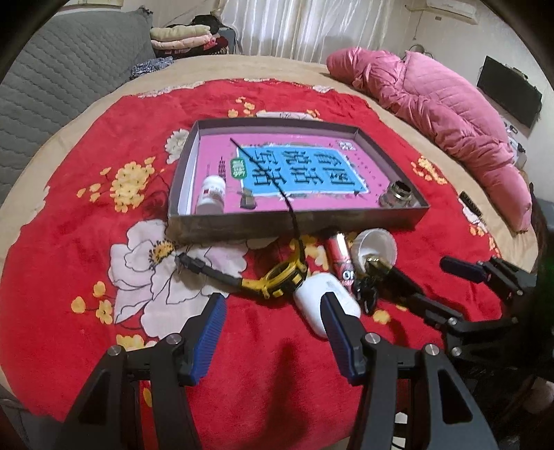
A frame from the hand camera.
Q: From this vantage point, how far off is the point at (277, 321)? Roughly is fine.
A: 16 cm
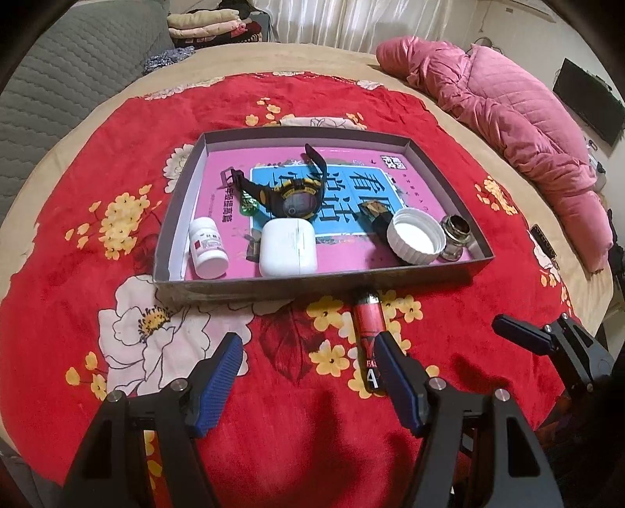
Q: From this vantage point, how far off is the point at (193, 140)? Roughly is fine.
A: 27 cm
